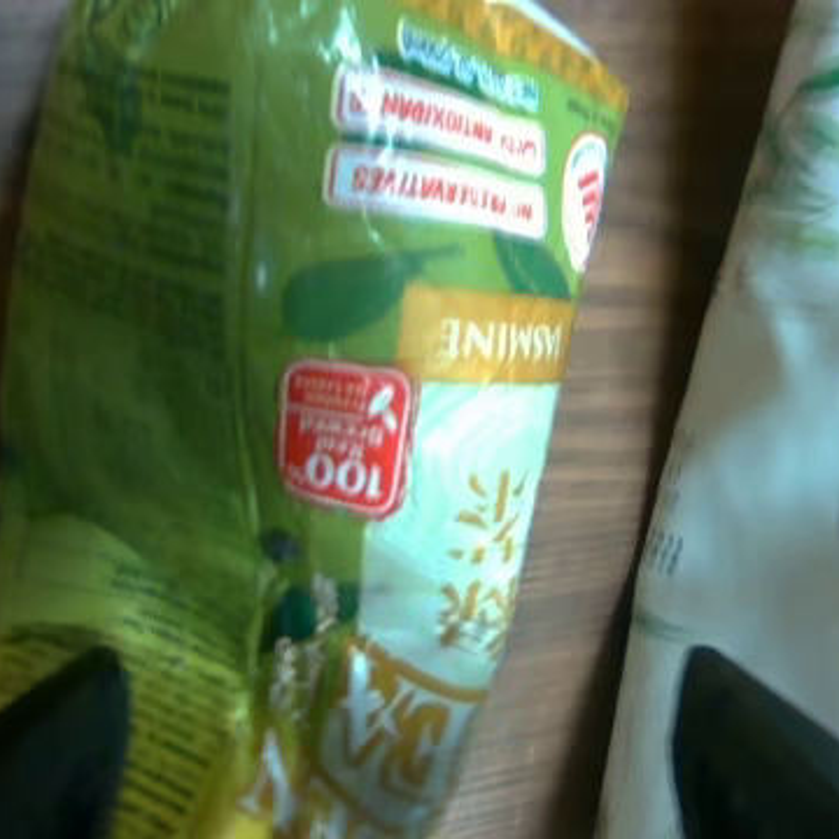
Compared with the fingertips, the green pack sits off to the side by 0.5 cm to the left.
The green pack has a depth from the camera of 7.0 cm.
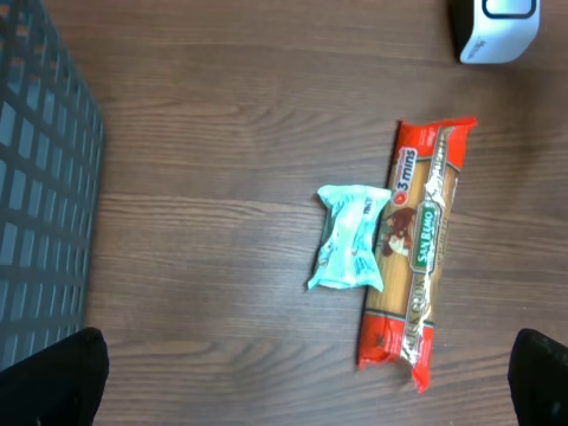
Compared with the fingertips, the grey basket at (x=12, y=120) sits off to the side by 19.5 cm to the left.
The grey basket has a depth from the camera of 25.4 cm.
